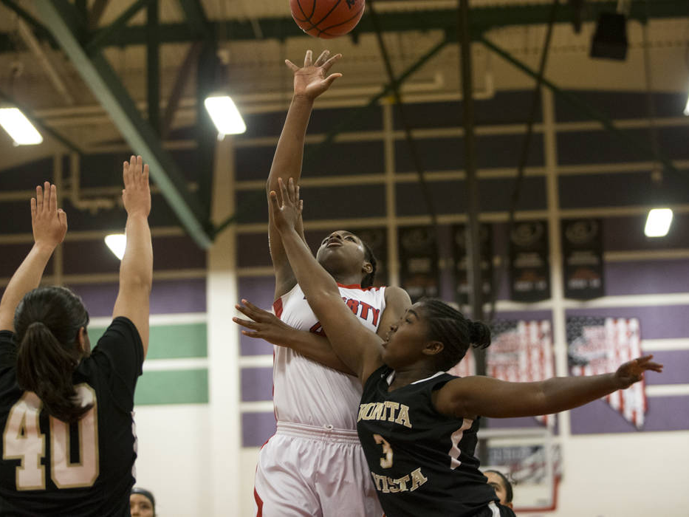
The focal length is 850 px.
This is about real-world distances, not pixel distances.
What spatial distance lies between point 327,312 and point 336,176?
11152 mm

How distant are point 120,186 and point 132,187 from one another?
424 inches

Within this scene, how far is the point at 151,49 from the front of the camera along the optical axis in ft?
34.0

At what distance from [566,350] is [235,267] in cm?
555

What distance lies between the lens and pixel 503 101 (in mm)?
14442

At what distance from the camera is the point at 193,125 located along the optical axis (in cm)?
1476

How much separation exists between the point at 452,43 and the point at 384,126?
1.79 m

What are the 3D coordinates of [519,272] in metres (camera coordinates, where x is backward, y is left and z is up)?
(-13.73, -2.83, -0.23)

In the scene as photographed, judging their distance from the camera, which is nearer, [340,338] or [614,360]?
[340,338]

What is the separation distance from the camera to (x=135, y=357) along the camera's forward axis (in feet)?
9.10

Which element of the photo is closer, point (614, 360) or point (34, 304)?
point (34, 304)

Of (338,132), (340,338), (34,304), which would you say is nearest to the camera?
(34,304)

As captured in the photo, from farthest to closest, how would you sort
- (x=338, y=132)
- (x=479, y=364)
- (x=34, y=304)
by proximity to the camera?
(x=338, y=132) > (x=479, y=364) > (x=34, y=304)

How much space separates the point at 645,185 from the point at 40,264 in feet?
41.2

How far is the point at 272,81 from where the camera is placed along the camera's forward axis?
14535 millimetres

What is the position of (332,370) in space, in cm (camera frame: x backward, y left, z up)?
(-362, 5, -48)

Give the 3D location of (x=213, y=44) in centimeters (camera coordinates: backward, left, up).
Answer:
(-1272, 198, 322)

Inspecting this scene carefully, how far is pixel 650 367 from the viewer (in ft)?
8.88

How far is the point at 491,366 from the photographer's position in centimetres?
1334

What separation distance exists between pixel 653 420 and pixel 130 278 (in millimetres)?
11920

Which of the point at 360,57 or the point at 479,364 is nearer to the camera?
the point at 479,364

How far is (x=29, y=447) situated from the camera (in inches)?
102

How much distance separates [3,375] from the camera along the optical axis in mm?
2681
